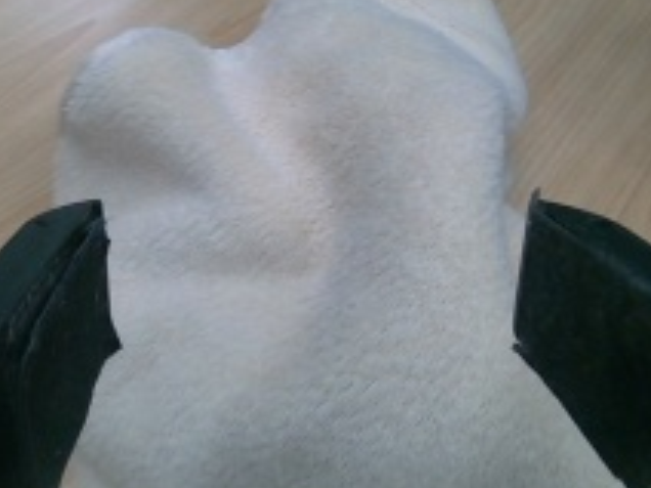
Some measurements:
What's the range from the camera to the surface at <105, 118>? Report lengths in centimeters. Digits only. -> 21.5
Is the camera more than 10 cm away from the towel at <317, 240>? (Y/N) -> Y
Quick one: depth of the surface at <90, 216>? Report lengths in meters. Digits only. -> 0.092
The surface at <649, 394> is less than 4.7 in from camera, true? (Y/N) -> Y
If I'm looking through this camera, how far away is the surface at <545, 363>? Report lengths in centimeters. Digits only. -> 9.9
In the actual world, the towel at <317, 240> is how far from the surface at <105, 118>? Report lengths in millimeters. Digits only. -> 84
